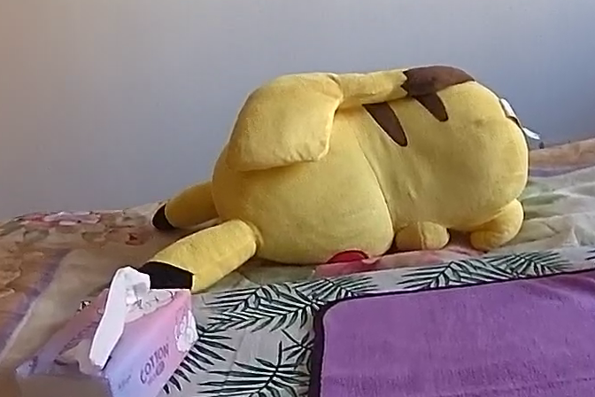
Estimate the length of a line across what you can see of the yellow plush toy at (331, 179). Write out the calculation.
True size ≈ 21.6 cm
Endpoints: (316, 74), (342, 253)
Size in the image = sqrt((342 - 316)^2 + (253 - 74)^2) = 181 px
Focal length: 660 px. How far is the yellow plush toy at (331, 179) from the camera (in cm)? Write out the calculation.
Depth = focal length * true size / size in the image = 660 * 21.6 / 181 = 78.8 cm
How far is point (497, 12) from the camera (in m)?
1.671
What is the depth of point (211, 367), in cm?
53.4
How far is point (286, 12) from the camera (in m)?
1.643
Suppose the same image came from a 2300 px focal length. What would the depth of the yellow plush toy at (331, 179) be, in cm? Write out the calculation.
Depth = focal length * true size / size in the image = 2300 * 21.6 / 181 = 274.5 cm
